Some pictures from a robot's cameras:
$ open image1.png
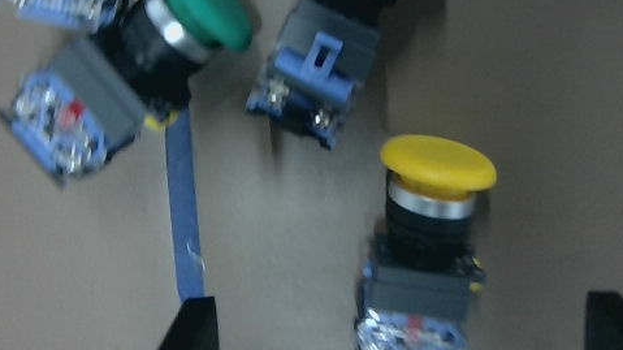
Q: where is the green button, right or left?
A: left
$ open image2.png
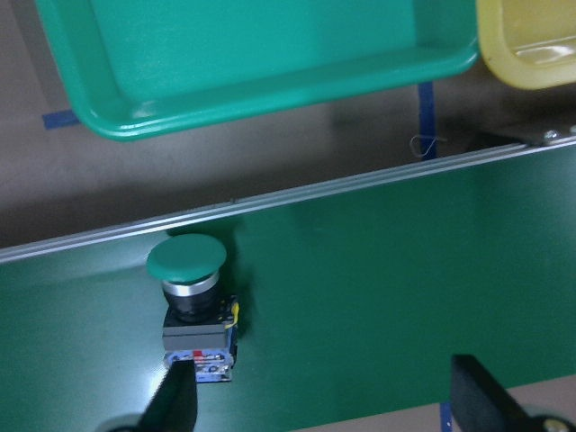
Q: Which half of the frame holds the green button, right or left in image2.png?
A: left
